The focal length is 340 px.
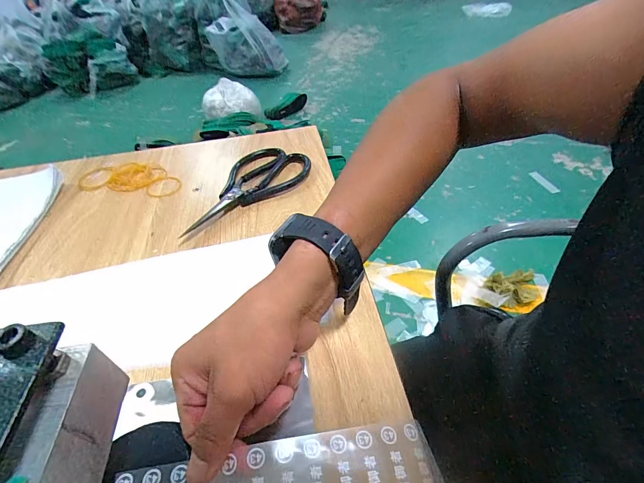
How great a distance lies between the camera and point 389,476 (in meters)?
0.194

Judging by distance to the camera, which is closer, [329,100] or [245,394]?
[245,394]

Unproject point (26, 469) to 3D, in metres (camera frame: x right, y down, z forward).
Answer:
(-0.108, 0.083, 0.124)

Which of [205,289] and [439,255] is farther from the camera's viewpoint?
[439,255]

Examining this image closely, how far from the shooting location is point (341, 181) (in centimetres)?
25.7

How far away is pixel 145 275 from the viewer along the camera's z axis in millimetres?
327

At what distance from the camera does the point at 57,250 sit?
1.215 ft

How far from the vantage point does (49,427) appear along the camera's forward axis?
13.6cm

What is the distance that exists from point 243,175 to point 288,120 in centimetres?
216.9

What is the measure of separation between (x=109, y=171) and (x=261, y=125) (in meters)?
1.745

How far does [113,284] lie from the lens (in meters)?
0.323

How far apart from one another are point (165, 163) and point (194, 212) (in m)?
0.134

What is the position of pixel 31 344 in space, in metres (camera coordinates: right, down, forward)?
(-0.117, 0.041, 0.138)

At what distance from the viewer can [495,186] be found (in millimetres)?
1458

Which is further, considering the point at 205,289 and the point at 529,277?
the point at 529,277

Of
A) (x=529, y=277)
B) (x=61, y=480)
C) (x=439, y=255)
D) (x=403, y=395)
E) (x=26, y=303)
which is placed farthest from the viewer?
(x=439, y=255)

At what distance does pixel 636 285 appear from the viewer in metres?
0.267

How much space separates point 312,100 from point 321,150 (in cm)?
246.1

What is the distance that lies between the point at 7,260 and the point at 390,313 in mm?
1027

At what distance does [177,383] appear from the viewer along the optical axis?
0.197m

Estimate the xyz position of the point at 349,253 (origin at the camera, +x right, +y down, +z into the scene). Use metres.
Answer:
(0.018, 0.008, 0.222)

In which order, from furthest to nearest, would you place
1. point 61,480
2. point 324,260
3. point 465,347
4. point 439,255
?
point 439,255 → point 465,347 → point 324,260 → point 61,480

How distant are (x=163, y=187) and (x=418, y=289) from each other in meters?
1.023
